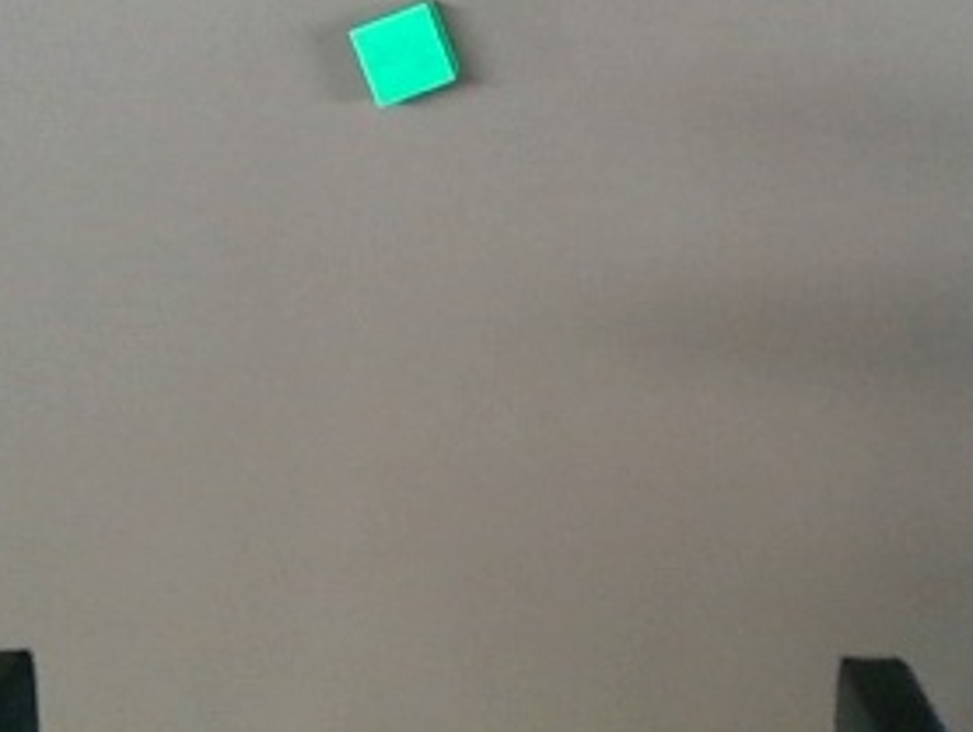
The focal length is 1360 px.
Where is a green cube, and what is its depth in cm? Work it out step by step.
Pixel: (400, 50)
Opposite edges: (362, 71), (449, 36)
Size in pixels = sqrt((449 - 362)^2 + (71 - 36)^2) = 94 px
True size ≈ 4.0 cm
Distance from the camera = focal length * true size / size in pixels = 1360 * 4.0 / 94 = 57.9 cm
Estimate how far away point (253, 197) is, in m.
0.602
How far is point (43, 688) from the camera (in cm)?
65.8
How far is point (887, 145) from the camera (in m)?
0.591
